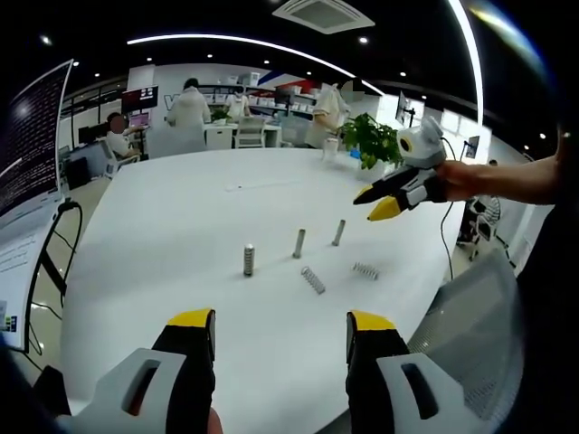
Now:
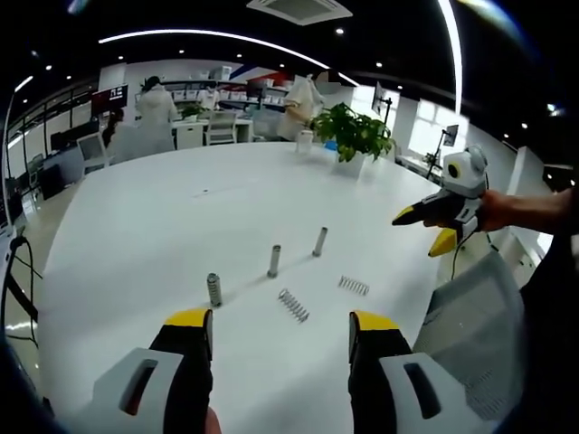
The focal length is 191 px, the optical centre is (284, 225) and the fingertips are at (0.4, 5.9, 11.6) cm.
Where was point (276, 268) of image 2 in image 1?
[300, 250]
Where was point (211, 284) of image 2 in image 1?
[247, 253]
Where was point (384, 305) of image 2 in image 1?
[391, 293]
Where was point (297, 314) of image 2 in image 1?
[315, 287]
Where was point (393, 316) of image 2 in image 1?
[396, 309]
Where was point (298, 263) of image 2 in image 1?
[319, 250]
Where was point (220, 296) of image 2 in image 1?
[252, 267]
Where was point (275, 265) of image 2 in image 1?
[299, 248]
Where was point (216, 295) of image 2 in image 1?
[250, 265]
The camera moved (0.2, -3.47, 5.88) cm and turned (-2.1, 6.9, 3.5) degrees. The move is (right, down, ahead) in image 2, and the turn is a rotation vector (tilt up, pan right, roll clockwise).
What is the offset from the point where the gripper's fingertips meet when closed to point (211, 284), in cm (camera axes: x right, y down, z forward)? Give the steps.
In image 1: (247, 253)
Lens distortion: too large to triangulate
Depth by eye: about 20.4 cm
Right of the camera: about -8.6 cm
Down from the camera: about 6.8 cm
From the fingertips = (right, down, depth) - fingertips = (-8.6, 6.8, 20.4) - (0.4, 5.9, 11.6) = (-9.0, 0.9, 8.8) cm
Between the fingers? no
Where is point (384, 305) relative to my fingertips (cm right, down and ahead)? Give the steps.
In image 1: (391, 293)
Lens distortion: too large to triangulate
Depth by eye: about 26.8 cm
Right of the camera: about 16.7 cm
Down from the camera: about 13.2 cm
From the fingertips = (right, down, depth) - fingertips = (16.7, 13.2, 26.8) - (0.4, 5.9, 11.6) = (16.3, 7.3, 15.2) cm
Between the fingers? no
